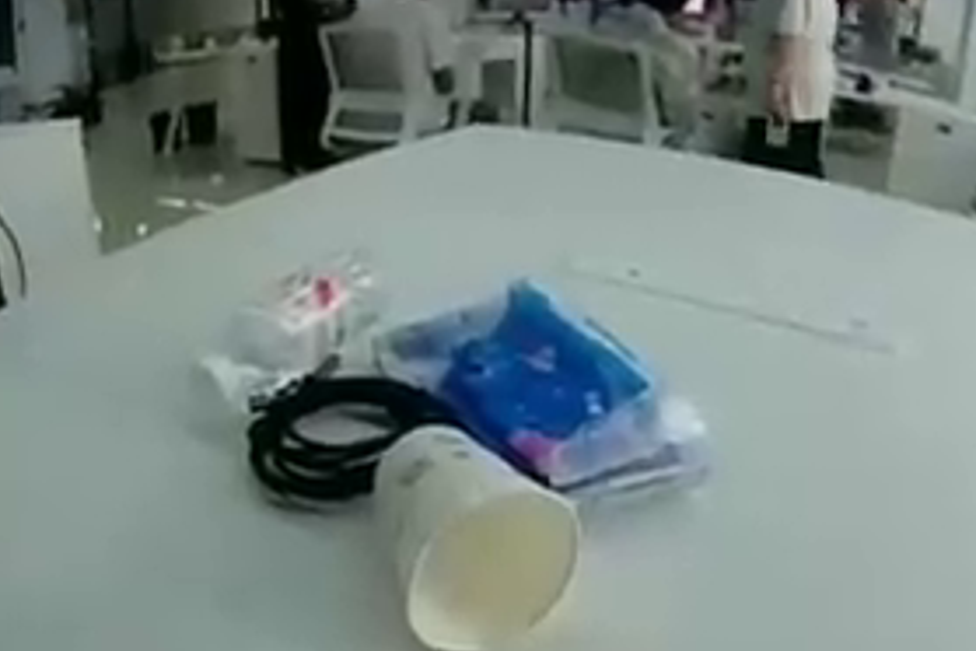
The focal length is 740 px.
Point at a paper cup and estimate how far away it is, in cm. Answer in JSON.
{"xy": [484, 540], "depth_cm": 26.5}
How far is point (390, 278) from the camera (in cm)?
60.3
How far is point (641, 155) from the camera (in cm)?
104.8
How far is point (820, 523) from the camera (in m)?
0.361
